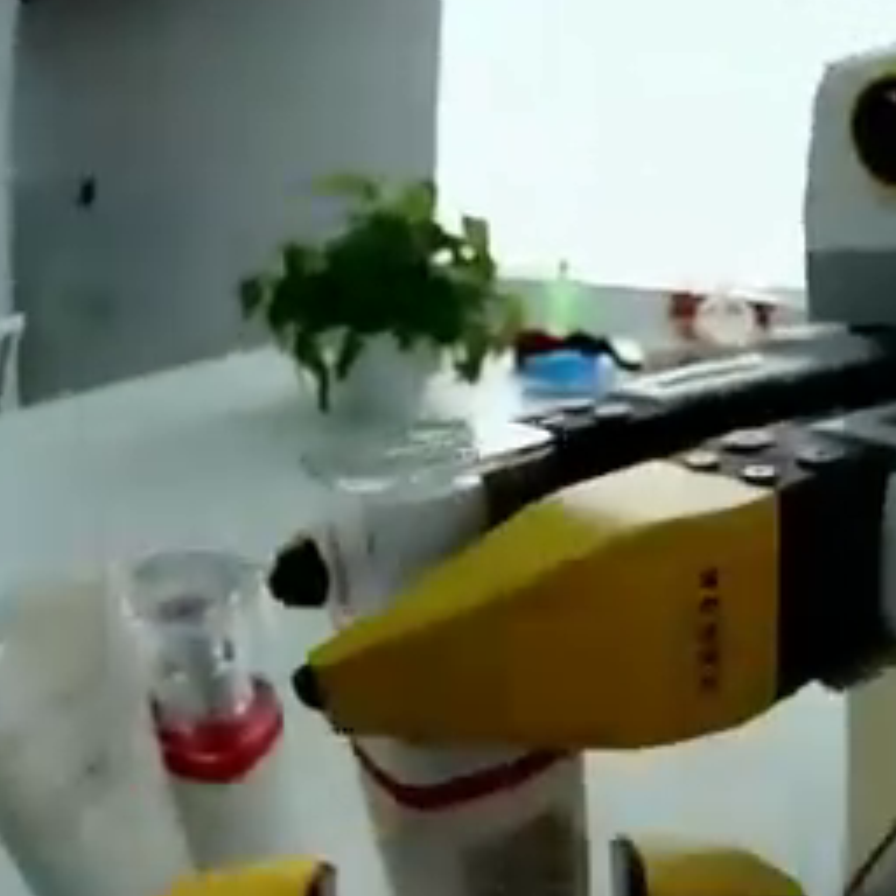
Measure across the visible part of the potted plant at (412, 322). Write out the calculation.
True size ≈ 30.3 cm
Edges: (310, 242), (477, 374)
Apparent size = √((477 - 310)² + (374 - 242)²) = 213 px
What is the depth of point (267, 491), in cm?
72.8
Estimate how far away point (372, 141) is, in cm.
242.9
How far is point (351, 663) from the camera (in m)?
0.070
